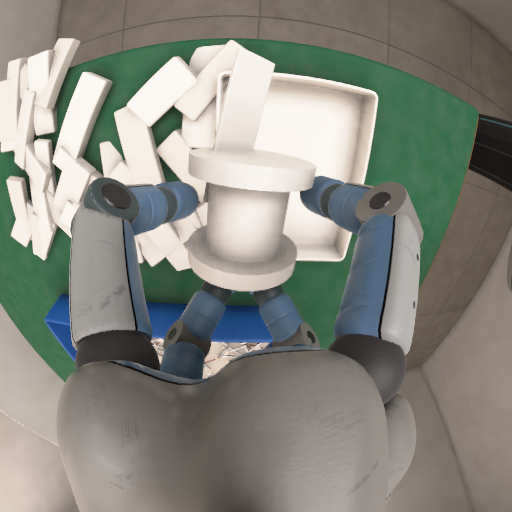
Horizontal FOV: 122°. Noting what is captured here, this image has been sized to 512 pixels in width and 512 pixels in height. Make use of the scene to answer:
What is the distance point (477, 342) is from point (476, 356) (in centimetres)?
14.8

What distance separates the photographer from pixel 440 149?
0.988 ft

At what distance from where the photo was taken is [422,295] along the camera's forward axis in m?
1.59

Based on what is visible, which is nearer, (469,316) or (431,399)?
(469,316)

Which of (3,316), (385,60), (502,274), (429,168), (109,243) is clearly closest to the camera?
(109,243)

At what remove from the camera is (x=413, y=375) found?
230.7 cm

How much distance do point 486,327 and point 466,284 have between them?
21.56 inches

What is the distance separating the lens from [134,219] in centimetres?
7.6

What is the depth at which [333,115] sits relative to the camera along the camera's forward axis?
280 millimetres

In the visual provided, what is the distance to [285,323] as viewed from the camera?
0.428ft

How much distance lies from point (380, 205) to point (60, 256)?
21.95 inches

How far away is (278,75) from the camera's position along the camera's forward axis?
218 millimetres

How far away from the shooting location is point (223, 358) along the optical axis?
1.811ft

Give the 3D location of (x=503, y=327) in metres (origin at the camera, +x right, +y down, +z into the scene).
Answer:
(2.248, 0.650, 1.267)

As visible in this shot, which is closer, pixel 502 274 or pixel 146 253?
pixel 146 253

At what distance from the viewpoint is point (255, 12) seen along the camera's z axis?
62.4 cm

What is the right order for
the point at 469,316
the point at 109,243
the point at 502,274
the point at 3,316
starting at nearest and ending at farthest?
the point at 109,243 < the point at 3,316 < the point at 502,274 < the point at 469,316

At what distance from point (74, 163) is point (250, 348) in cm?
50.7

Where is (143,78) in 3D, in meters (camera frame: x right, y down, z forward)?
(-0.154, -0.242, 0.239)

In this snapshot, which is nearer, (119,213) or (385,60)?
(119,213)

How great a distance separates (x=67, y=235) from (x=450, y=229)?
1914mm

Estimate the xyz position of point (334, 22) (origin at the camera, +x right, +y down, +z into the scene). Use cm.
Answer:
(33.8, -100.6, 64.1)

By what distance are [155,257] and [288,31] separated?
3.376 feet
